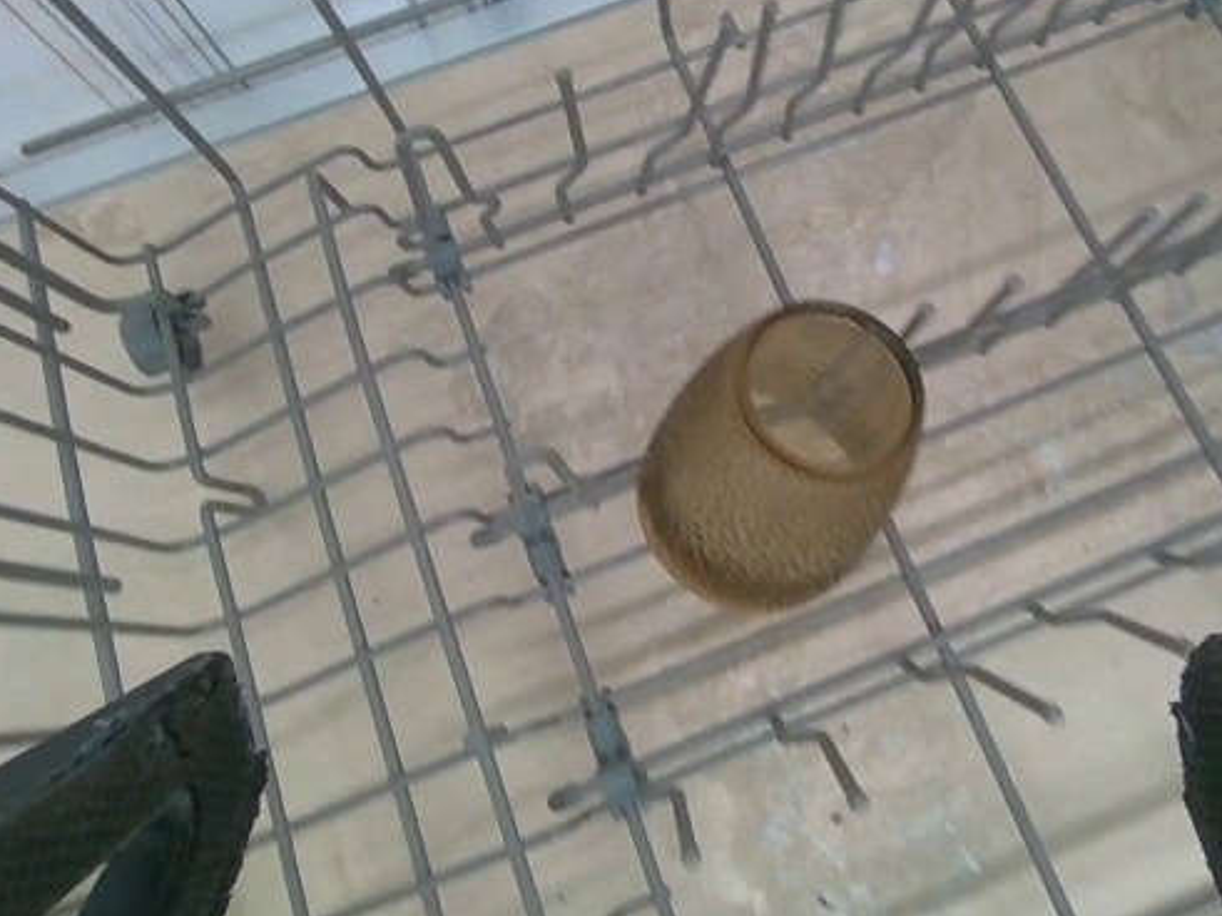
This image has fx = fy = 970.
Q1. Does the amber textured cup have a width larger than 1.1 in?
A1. yes

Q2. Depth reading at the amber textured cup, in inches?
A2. 8.9 in

